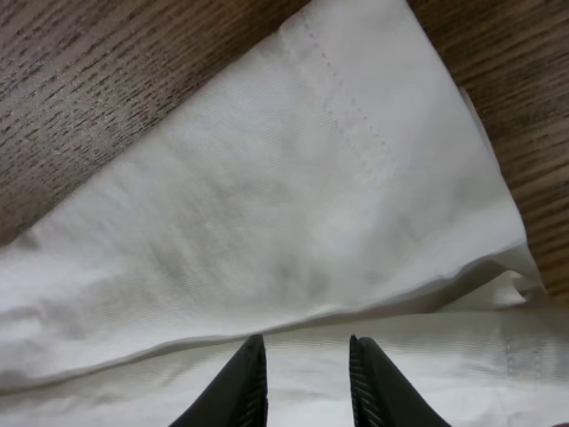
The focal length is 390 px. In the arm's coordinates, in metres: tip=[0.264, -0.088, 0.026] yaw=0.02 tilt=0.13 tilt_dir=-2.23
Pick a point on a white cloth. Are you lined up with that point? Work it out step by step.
White cloth: pixel (305, 208)
Spot straight below the gripper: (324, 274)
Gap right in the picture: about -0.007 m
Gap up in the picture: about 0.023 m
Picture right, in the arm's axes = (cos(yaw), sin(yaw)) = (cos(0.02), sin(0.02)) = (1.000, 0.020)
Picture up, in the arm's axes = (-sin(yaw), cos(yaw)) = (-0.020, 1.000)
Move = gap right * picture right + gap up * picture up = -0.007 * (1.000, 0.020) + 0.023 * (-0.020, 1.000) = (-0.007, 0.023) m
Target = tip + move = (0.264, -0.088) + (-0.007, 0.023) = (0.257, -0.065) m
Distance to move = sqrt((-0.007)^2 + 0.023^2) = 0.024 m
Lined up (within 0.02 m)? 0.024 >= 0.02, so no
